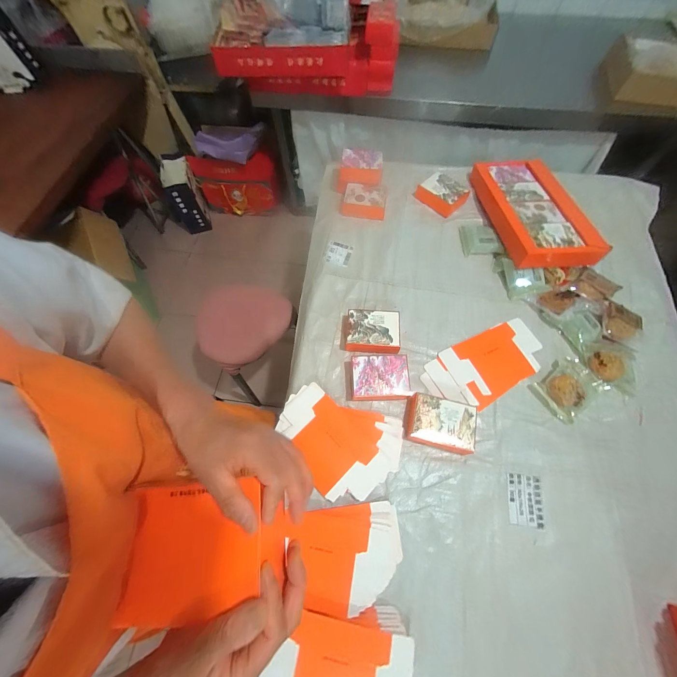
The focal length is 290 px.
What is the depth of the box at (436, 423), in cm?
62.4
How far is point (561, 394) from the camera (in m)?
0.647
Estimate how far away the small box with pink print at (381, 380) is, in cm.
67.3
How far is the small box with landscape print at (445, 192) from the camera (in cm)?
91.6
